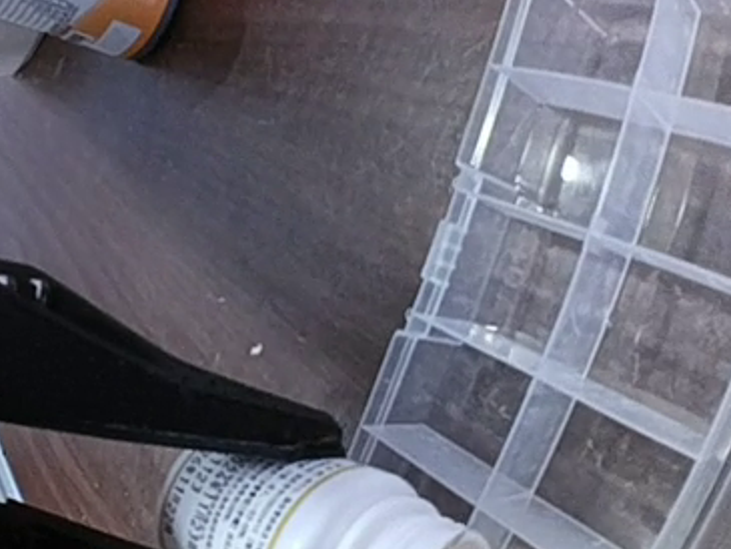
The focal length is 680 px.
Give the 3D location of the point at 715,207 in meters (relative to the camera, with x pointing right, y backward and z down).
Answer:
(0.063, -0.111, -0.012)

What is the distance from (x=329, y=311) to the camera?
0.567 ft

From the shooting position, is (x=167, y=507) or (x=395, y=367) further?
(x=395, y=367)

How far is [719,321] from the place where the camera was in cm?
10.8

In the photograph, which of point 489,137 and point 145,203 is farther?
point 145,203

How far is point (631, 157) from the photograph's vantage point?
123 mm

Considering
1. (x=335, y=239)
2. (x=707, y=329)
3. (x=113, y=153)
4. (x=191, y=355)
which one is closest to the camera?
(x=707, y=329)

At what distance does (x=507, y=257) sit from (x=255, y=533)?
0.248ft

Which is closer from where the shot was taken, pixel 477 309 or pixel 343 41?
pixel 477 309

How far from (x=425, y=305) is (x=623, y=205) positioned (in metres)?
0.050

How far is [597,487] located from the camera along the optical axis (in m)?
0.118

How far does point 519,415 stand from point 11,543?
106 mm

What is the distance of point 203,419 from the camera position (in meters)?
0.102

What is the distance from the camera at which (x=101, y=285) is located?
264 millimetres

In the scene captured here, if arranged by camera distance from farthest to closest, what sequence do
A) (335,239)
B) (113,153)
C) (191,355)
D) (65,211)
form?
(65,211), (113,153), (191,355), (335,239)

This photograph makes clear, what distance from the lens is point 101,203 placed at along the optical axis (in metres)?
0.276

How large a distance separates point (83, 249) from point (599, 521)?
0.242 metres

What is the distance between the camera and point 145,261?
9.48 inches

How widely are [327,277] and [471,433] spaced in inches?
2.29

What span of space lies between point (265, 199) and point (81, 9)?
11.7 centimetres

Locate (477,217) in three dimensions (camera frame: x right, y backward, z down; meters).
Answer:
(0.024, -0.147, -0.012)

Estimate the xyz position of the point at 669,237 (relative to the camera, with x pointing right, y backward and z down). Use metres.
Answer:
(0.056, -0.117, -0.006)

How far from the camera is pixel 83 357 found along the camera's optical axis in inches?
3.61
